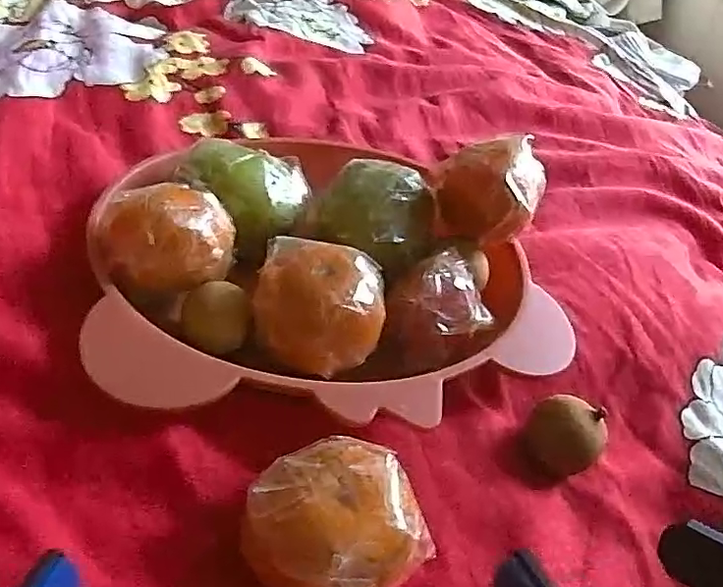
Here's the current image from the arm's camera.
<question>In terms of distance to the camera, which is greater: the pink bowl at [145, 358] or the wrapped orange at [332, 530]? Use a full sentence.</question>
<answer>Of the pink bowl at [145, 358] and the wrapped orange at [332, 530], the one with the larger depth is the pink bowl.</answer>
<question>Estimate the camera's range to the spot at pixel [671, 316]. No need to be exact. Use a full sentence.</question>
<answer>From the look of it, the spot at pixel [671, 316] is 24 centimetres from the camera.</answer>
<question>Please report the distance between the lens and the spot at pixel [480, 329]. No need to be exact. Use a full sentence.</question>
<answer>The estimated depth of the spot at pixel [480, 329] from the camera is 20 centimetres.</answer>
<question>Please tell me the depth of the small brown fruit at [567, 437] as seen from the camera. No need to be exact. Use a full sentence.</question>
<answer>The small brown fruit at [567, 437] lies at roughly 18 centimetres from the camera.</answer>
